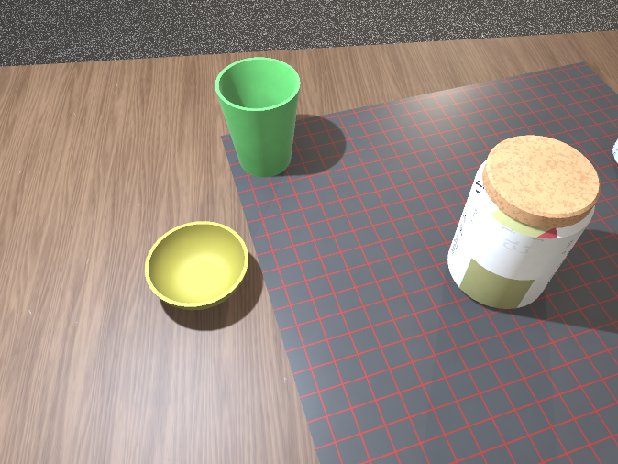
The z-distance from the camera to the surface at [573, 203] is 34.5 centimetres.
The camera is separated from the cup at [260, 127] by 46.2 centimetres.
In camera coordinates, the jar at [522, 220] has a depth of 35.1 centimetres.
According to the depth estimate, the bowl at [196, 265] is 46.1 centimetres from the camera.
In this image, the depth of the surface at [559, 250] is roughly 36.8 centimetres.
